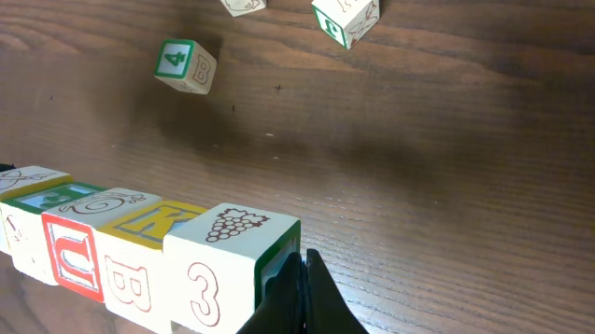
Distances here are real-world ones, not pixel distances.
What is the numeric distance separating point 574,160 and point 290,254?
0.171 m

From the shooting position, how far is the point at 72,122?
272 millimetres

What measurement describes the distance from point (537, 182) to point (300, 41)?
0.173m

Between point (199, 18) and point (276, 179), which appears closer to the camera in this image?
point (276, 179)

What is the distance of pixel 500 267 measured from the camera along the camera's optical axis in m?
0.166

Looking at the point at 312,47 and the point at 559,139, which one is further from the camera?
the point at 312,47

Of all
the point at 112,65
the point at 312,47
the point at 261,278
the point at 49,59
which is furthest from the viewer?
the point at 49,59

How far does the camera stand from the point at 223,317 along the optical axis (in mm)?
84

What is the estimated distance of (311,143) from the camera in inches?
8.11

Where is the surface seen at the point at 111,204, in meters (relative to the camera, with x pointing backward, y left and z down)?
(-0.116, 0.072, 0.015)

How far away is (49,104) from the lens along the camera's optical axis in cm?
28.4

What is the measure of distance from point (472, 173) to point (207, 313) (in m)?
0.161

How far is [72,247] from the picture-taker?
10.3cm

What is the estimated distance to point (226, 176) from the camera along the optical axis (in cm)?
22.0

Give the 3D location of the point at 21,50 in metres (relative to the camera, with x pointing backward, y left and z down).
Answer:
(-0.308, 0.286, -0.121)

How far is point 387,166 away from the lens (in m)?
0.190

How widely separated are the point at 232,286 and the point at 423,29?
0.641 feet

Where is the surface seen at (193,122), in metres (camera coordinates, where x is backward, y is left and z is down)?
(-0.234, 0.081, -0.035)

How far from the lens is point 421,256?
17.8 centimetres

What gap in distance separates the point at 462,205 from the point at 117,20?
1.056 feet

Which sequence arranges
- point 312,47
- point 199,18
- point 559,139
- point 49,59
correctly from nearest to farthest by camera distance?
point 559,139
point 312,47
point 199,18
point 49,59

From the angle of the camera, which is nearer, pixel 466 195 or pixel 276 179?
pixel 466 195

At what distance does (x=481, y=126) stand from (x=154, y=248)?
0.597ft
